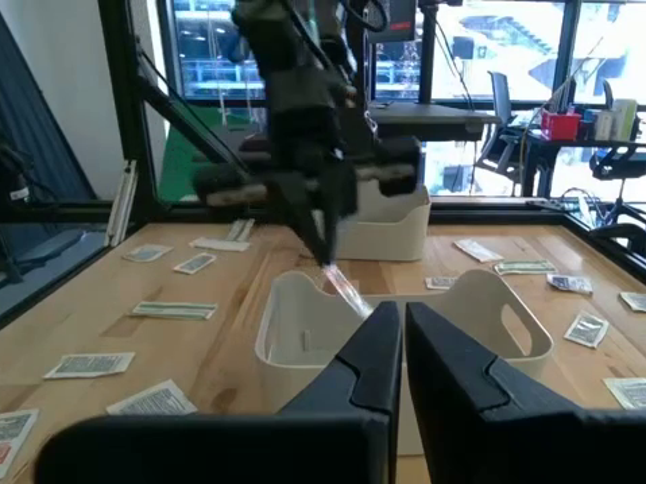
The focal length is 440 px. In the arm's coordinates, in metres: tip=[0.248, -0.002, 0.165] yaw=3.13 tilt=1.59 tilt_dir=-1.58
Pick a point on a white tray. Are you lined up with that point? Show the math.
White tray: pixel (310, 321)
Spot straight below the gripper: below the image
Gap right in the image ≈ -0.061 m
Gap up in the image ≈ 0.247 m
Image right, in the arm's axes = (cos(yaw), sin(yaw)) = (cos(3.13), sin(3.13)) = (-1.000, 0.012)
Image up, in the arm's axes = (-sin(yaw), cos(yaw)) = (-0.012, -1.000)
Move = gap right * image right + gap up * image up = -0.061 * (-1.000, 0.012) + 0.247 * (-0.012, -1.000) = (0.058, -0.248) m
Target = tip + move = (0.248, -0.002) + (0.058, -0.248) = (0.306, -0.250) m
Distance to move = sqrt(0.058^2 + (-0.248)^2) = 0.255 m
Lined up (within 0.02 m)? 0.255 >= 0.02, so no
